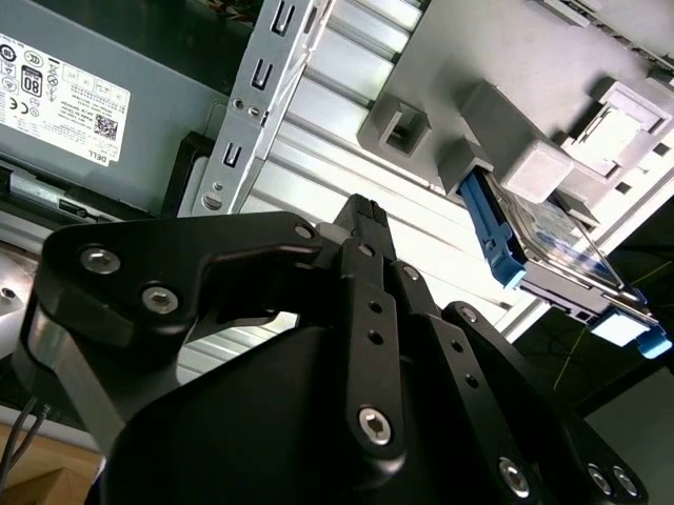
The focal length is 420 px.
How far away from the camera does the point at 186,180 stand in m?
0.194

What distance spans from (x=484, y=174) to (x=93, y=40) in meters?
0.254

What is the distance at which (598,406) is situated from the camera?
1.733 meters

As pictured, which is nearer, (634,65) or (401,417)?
(401,417)

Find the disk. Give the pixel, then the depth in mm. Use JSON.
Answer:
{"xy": [553, 247], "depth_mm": 253}

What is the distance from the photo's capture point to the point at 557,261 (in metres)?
0.240

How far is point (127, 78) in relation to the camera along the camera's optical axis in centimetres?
18.1

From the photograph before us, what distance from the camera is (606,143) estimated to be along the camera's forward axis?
32.2 centimetres

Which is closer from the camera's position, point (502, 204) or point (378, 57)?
point (502, 204)

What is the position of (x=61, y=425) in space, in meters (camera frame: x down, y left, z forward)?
(0.399, 0.623, 0.937)

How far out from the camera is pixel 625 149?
33.2 centimetres

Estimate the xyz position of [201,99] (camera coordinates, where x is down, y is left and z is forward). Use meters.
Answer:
(-0.067, 0.060, 0.184)

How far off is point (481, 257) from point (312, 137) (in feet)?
0.668

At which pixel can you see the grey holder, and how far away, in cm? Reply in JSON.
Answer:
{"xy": [495, 53], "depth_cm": 30.4}

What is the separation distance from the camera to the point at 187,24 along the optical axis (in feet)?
0.944

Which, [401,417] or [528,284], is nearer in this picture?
[401,417]

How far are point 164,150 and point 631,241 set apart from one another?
1458mm

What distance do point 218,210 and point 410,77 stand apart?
0.199m

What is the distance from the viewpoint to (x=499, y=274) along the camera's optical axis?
229mm
